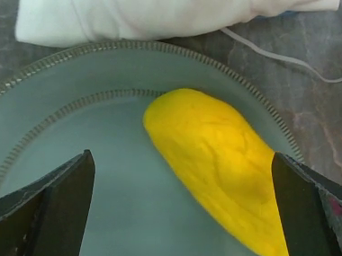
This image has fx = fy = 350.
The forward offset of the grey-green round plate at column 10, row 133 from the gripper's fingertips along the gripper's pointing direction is 31 millimeters.
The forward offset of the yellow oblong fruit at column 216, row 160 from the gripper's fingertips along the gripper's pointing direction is 14 millimeters.
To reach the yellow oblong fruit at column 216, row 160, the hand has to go right.
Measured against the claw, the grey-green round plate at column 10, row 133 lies left.
